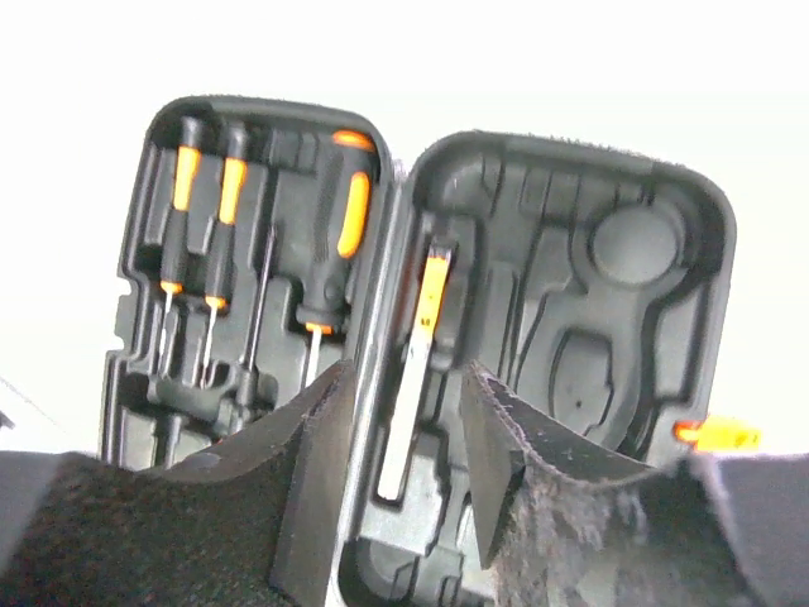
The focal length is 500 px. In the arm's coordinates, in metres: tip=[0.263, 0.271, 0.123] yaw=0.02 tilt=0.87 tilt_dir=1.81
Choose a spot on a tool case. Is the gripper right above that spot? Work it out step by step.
Tool case: pixel (588, 285)
Where the gripper would land: (455, 341)
Gap right in the picture ≈ 0.061 m
Gap up in the picture ≈ 0.027 m
Picture right, in the arm's axes = (cos(yaw), sin(yaw)) = (cos(0.02), sin(0.02)) = (1.000, 0.020)
Picture up, in the arm's axes = (-sin(yaw), cos(yaw)) = (-0.020, 1.000)
Move = gap right · picture right + gap up · picture up = 0.061 · (1.000, 0.020) + 0.027 · (-0.020, 1.000) = (0.060, 0.028) m
Goal = tip + move = (0.263, 0.271) + (0.060, 0.028) = (0.323, 0.299) m
Distance to move = √(0.060² + 0.028²) = 0.066 m
Lined up (within 0.02 m)? 0.066 ≥ 0.02, so no
